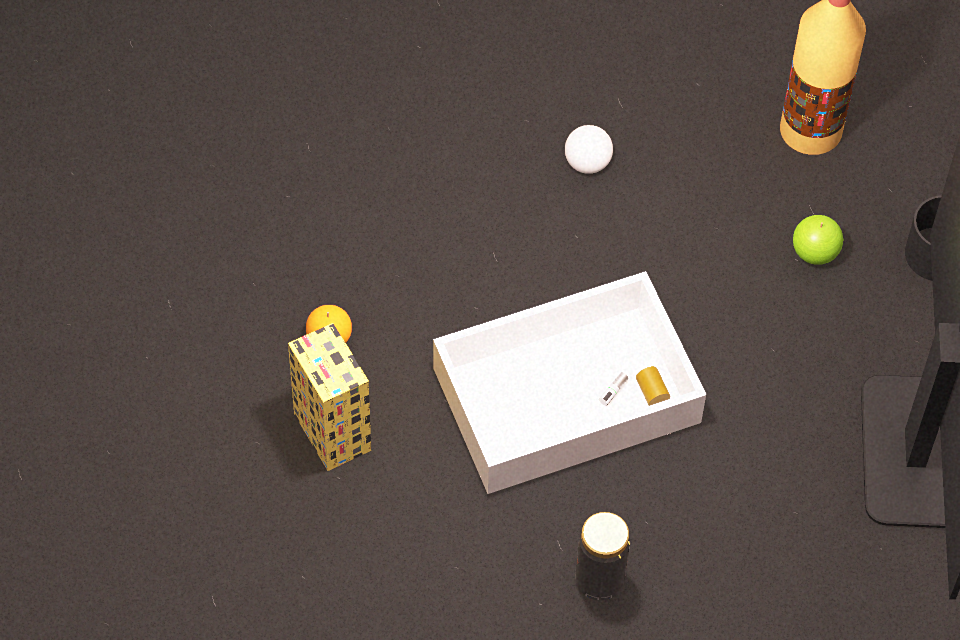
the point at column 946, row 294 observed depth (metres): 3.36
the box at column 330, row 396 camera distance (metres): 3.30
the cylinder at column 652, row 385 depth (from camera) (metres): 3.48
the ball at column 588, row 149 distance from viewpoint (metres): 3.64
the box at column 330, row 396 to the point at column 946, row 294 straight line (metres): 0.79
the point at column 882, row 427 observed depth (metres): 3.48
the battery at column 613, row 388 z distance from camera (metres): 3.50
